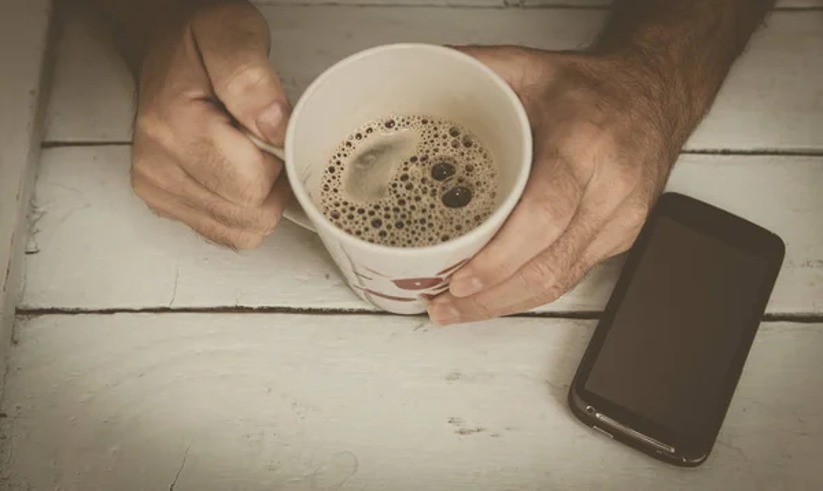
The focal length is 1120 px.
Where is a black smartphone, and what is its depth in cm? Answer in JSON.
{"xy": [676, 331], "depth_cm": 48.4}
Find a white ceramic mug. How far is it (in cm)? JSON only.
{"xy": [403, 96], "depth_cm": 43.6}
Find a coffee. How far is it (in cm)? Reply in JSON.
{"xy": [409, 181], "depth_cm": 45.0}
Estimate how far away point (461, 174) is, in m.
0.445
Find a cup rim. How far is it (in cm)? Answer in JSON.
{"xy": [424, 248], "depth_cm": 38.6}
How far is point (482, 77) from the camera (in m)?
0.408
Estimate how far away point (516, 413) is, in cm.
48.2
